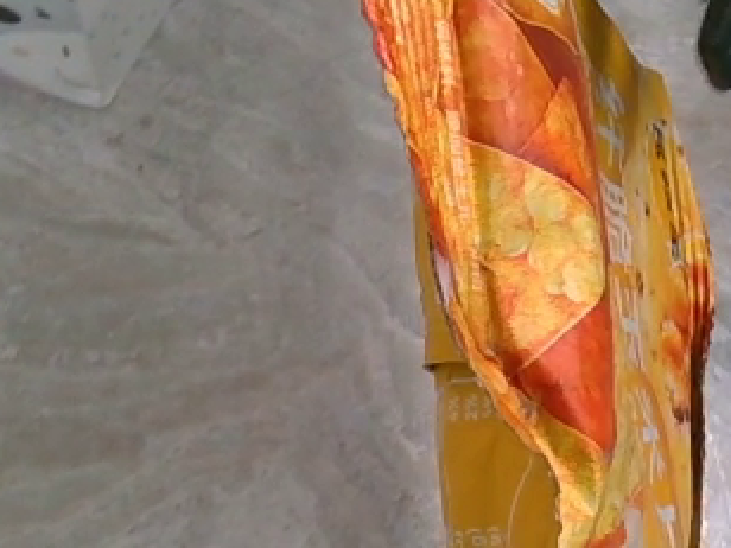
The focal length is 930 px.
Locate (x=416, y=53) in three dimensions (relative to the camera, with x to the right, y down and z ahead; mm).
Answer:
(5, -22, 93)

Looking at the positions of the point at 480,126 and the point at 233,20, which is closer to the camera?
the point at 480,126

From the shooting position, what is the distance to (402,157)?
1.199 feet

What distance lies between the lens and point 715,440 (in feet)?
1.00

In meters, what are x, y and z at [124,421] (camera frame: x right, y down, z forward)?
(-0.074, 0.046, 0.303)

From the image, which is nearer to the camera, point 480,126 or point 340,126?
point 480,126

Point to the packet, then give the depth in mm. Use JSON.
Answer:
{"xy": [558, 200], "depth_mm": 98}

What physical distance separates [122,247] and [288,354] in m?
0.07

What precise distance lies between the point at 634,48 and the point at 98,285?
24.4cm

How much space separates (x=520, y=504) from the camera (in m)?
0.11

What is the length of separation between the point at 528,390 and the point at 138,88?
31.3 centimetres

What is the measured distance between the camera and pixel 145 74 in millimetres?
382

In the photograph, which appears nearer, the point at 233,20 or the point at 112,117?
the point at 112,117

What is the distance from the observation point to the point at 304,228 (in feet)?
1.13

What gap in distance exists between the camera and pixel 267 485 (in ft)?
0.96

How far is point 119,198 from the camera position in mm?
350

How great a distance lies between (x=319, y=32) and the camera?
40.0cm
